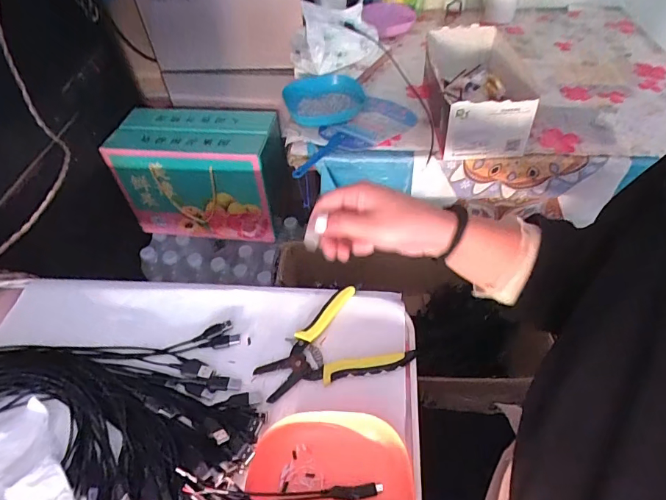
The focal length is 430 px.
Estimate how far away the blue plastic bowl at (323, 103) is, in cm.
75.1
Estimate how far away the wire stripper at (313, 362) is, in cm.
46.2
